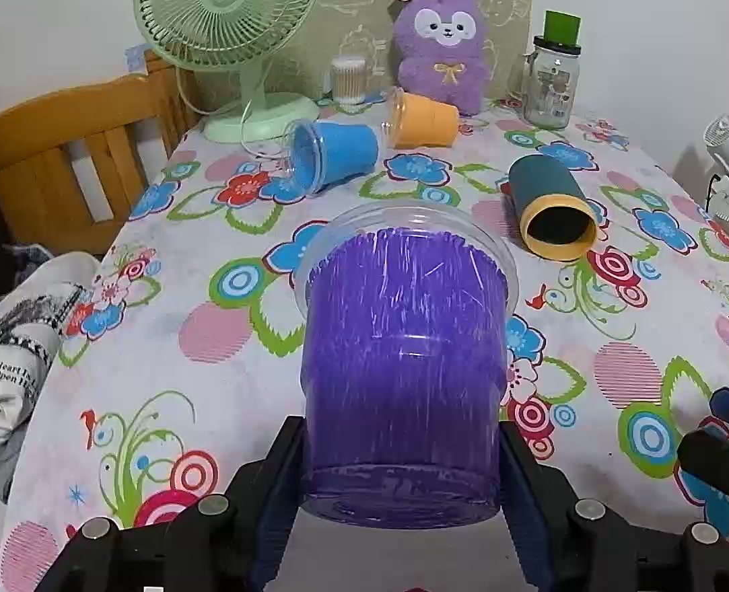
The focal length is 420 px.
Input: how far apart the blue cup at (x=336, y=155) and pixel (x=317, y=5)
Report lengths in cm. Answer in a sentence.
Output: The vector from the blue cup at (x=336, y=155) to pixel (x=317, y=5) has a length of 36.7 centimeters.
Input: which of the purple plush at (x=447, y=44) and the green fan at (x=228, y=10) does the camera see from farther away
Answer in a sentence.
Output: Comparing how far the purple plush at (x=447, y=44) and the green fan at (x=228, y=10) are from the camera, the farther is the purple plush.
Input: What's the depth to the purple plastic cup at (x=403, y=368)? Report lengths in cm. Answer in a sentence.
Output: The camera is separated from the purple plastic cup at (x=403, y=368) by 9.4 centimeters.
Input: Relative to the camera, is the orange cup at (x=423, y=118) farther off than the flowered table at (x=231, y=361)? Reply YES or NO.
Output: YES.
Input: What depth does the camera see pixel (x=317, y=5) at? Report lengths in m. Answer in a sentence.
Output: Looking through the camera, pixel (x=317, y=5) is about 0.535 meters away.
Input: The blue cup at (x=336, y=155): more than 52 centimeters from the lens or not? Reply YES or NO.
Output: NO.
